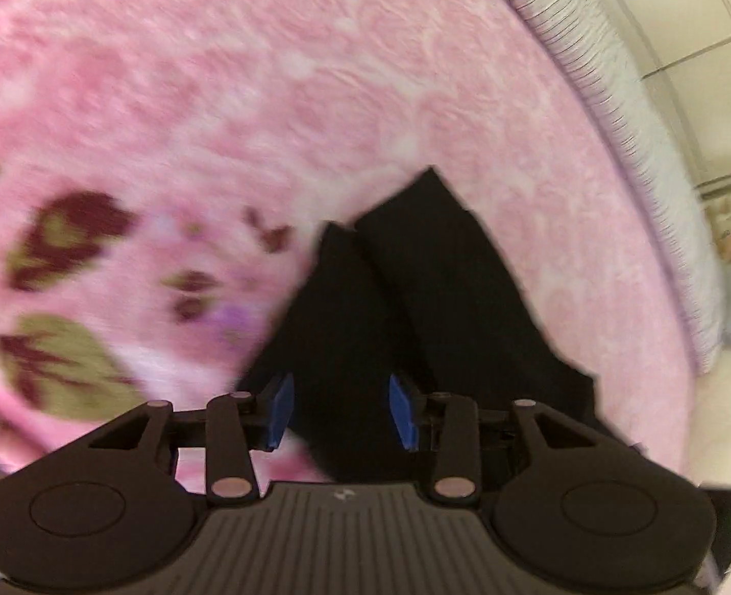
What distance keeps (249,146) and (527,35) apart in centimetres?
65.6

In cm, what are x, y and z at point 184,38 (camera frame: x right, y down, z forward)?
(-9.8, -14.2, 15.8)

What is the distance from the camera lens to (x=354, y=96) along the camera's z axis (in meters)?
0.238

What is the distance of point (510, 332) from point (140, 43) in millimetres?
305

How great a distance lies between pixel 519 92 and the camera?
0.444 m

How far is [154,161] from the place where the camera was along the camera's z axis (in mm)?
149

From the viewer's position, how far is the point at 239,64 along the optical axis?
18.0 centimetres

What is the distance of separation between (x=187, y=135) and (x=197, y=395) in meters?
0.121

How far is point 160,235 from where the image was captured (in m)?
0.151

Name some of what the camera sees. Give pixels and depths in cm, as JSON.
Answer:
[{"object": "black garment", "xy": [403, 288], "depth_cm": 22.4}, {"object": "pink blanket", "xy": [300, 88], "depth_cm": 20.7}]

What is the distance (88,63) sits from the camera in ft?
0.400

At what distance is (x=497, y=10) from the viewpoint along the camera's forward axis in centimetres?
49.3

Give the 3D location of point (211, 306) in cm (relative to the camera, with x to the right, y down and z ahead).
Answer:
(-6.9, 0.4, 16.4)

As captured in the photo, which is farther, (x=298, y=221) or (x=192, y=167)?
(x=298, y=221)

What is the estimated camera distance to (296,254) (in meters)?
0.196

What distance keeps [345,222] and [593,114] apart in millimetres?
757

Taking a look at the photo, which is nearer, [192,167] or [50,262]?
[50,262]

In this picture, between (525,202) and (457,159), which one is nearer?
(457,159)
